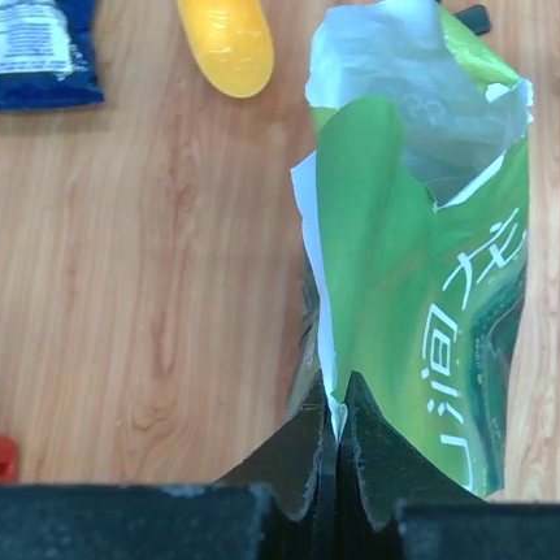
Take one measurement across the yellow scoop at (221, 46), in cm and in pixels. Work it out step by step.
True size ≈ 5.8 cm
Opposite edges: (194, 54), (269, 32)
Apparent size = sqrt((269 - 194)^2 + (54 - 32)^2) = 78 px
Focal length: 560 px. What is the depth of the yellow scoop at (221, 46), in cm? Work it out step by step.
Distance = focal length * true size / apparent size = 560 * 5.8 / 78 = 41.6 cm
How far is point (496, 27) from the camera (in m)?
0.453
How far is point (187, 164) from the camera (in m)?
0.446
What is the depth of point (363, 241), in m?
0.128
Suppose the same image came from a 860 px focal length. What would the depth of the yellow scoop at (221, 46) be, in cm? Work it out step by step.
Distance = focal length * true size / apparent size = 860 * 5.8 / 78 = 63.9 cm
